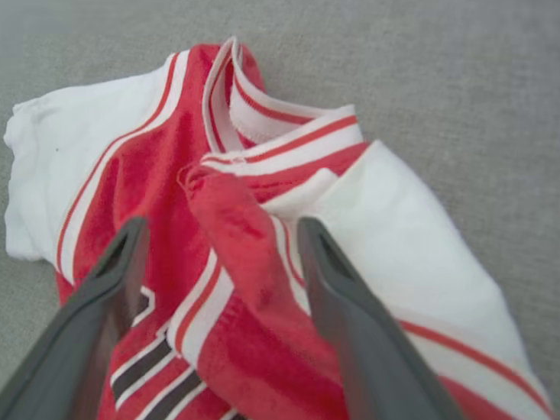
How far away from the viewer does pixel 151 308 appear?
132 mm

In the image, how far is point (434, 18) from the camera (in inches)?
8.35

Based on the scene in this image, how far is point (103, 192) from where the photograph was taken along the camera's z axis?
0.156 metres

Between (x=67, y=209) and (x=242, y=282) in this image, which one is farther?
(x=67, y=209)

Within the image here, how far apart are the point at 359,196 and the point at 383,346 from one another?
2.58 inches

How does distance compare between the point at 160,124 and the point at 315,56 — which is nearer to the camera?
the point at 160,124

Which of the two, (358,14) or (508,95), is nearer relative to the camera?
(508,95)

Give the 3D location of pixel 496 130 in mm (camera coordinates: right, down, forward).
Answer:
(93, -35, 177)

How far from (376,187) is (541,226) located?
0.073 meters

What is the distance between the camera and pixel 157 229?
149mm

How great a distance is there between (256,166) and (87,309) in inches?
3.26

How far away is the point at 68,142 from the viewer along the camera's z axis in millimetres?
196

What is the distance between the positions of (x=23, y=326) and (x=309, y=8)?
24.9 cm

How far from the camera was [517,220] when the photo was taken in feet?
0.523

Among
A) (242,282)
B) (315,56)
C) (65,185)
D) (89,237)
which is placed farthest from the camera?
(315,56)

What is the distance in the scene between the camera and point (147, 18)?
0.257m

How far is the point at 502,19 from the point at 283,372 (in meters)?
0.205

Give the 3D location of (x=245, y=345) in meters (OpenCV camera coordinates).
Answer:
(-0.011, 0.042, 0.115)

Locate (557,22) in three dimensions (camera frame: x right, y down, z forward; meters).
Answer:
(0.135, -0.092, 0.200)

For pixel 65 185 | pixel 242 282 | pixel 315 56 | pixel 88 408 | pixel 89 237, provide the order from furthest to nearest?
1. pixel 315 56
2. pixel 65 185
3. pixel 89 237
4. pixel 242 282
5. pixel 88 408

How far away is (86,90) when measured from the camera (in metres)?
0.227

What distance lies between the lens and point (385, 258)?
0.124 meters

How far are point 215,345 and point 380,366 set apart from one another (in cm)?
6.0
